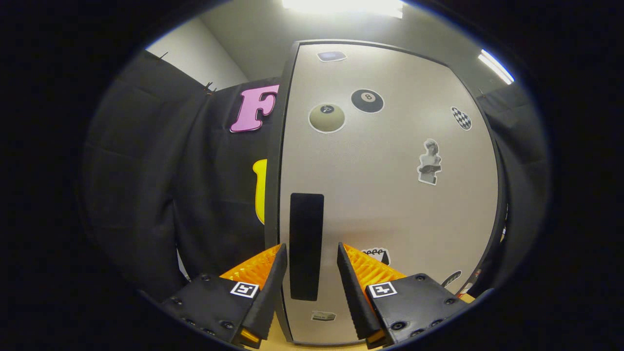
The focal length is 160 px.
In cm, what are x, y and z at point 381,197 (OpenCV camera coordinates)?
(7.9, 2.1, 18.1)

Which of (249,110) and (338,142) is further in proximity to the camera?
(249,110)

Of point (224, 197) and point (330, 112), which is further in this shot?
point (224, 197)

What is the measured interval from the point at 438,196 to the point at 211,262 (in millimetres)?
897

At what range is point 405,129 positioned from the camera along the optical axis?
0.610 feet

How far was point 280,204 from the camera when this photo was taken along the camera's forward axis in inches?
7.15

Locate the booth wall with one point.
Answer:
[170,170]

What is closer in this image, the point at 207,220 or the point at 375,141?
the point at 375,141

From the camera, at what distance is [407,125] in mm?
186

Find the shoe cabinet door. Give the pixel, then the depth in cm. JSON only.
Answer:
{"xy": [390, 195], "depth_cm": 18.0}

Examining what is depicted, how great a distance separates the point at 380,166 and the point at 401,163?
0.029 meters

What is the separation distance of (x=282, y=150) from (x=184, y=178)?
795mm

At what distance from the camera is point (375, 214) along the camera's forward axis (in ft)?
0.586

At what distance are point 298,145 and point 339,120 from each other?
0.066 metres

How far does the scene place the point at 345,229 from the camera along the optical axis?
6.97 inches

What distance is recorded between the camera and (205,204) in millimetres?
619

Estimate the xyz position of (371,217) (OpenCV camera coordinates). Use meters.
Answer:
(0.066, 0.049, 0.179)

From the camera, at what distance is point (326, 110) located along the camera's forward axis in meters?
0.196

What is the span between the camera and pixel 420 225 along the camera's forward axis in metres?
0.170
